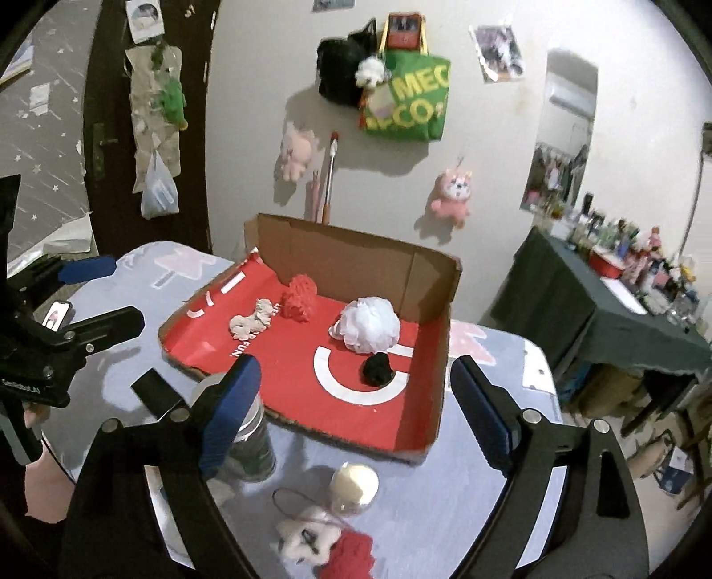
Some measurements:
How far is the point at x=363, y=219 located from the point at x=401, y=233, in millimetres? Looks like 200 mm.
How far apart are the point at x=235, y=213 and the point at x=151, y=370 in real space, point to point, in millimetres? Close to 1477 mm.
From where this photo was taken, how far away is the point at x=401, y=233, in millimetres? Approximately 1323 mm.
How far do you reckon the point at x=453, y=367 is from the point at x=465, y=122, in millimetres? It comes to 1212 mm.
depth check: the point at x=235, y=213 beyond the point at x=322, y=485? yes
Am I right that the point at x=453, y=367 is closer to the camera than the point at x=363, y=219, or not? yes
